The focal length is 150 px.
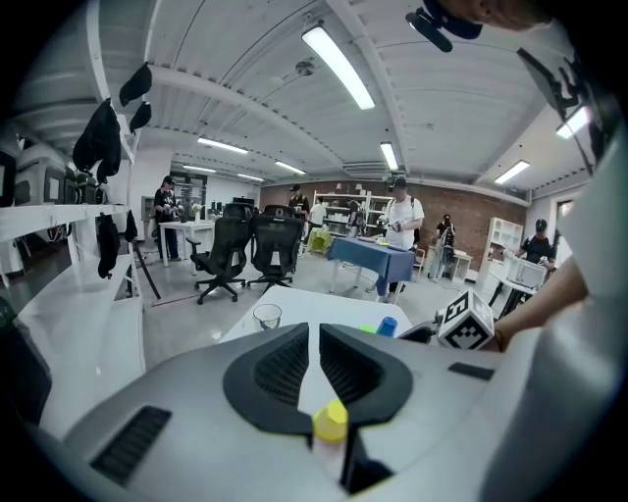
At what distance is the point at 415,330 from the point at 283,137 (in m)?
4.153

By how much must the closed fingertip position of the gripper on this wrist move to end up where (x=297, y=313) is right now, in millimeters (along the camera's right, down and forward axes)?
(-62, 182, 423)

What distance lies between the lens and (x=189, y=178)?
174.29 inches

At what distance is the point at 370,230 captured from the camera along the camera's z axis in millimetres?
4205

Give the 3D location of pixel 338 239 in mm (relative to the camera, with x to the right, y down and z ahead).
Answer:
(333, -146, 1884)

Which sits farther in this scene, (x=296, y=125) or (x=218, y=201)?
(x=218, y=201)

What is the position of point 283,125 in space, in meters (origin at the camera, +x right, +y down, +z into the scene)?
(-0.557, -2.429, 2.317)

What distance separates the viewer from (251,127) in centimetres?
259.1

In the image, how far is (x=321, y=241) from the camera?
402.0cm

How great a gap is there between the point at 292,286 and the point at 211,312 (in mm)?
1121

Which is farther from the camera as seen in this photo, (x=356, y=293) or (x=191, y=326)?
(x=356, y=293)

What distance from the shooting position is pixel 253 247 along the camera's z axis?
5.984 ft

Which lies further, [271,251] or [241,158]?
[241,158]

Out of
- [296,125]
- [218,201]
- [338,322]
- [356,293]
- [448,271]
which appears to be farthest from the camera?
[218,201]

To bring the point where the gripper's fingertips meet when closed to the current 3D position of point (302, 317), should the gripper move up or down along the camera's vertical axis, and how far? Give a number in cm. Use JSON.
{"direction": "down", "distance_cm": 18.9}

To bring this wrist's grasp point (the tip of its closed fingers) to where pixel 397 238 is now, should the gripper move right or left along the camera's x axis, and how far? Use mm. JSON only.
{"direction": "right", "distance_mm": 1074}

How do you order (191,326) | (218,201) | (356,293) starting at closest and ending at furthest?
(191,326)
(356,293)
(218,201)

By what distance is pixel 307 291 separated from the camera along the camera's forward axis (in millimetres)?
695

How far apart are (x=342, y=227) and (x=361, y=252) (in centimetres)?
283.5

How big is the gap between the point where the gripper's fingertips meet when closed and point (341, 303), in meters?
0.565

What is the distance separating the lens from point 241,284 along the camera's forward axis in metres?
1.904

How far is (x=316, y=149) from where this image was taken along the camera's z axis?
10.598 ft

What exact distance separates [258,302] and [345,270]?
273.8cm

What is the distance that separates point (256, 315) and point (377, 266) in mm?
1241

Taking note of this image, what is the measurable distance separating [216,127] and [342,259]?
3885mm

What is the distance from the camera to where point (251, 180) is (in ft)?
18.701

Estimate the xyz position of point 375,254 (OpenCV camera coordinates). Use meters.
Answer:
(0.619, 0.033, 1.387)
